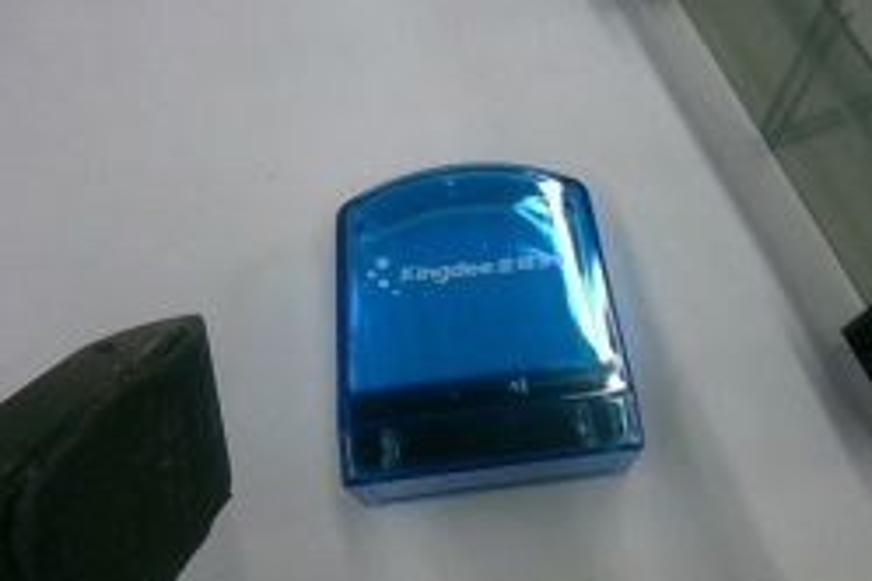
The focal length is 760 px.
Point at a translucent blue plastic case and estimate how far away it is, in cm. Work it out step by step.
Position in the image: (488, 379)
Endpoints: (342, 344), (609, 308)
Span in pixels = √((609 − 342)² + (344 − 308)²) = 269 px
Actual span ≈ 4.6 cm
Distance from the camera = focal length × actual span / span in pixels = 760 × 4.6 / 269 = 13.0 cm
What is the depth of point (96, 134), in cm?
16.4
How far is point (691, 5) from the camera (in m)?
0.174
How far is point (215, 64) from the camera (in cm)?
17.1
